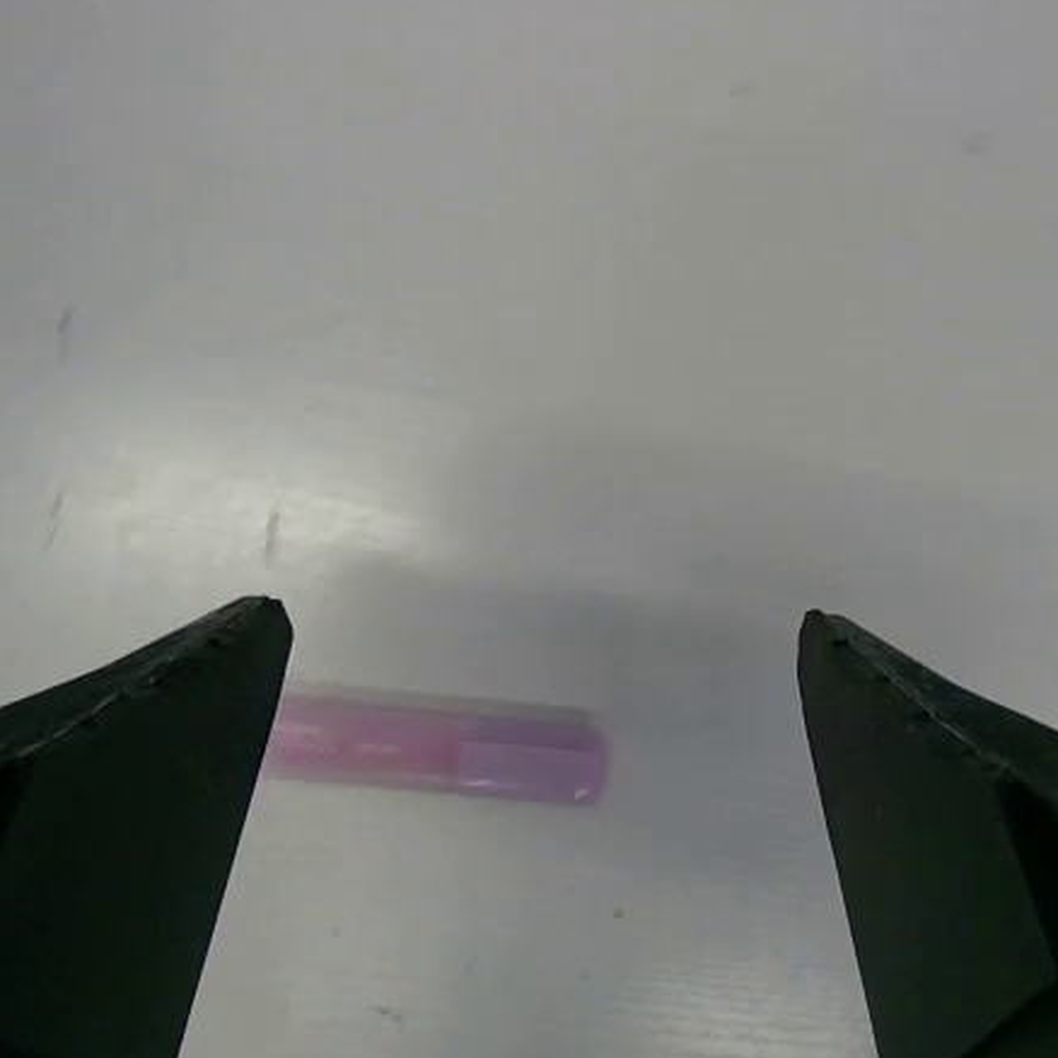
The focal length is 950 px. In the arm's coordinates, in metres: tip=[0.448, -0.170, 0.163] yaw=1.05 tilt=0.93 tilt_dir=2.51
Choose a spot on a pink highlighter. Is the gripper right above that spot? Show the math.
Pink highlighter: at (336, 735)
Spot straight below the gripper: (485, 592)
Error right in the image ≈ -0.044 m
Error up in the image ≈ -0.044 m
Image right, in the arm's axes = (cos(yaw), sin(yaw)) = (cos(1.05), sin(1.05)) = (0.498, 0.867)
Image up, in the arm's axes = (-sin(yaw), cos(yaw)) = (-0.867, 0.498)
Move = error right * image right + error up * image up = -0.044 * (0.498, 0.867) + (-0.044) * (-0.867, 0.498) = (0.016, -0.060) m
Target = tip + move = (0.448, -0.170) + (0.016, -0.060) = (0.464, -0.230) m
Distance to move = sqrt(0.016^2 + (-0.060)^2) = 0.062 m
Lined up (within 0.02 m)? 0.062 >= 0.02, so no
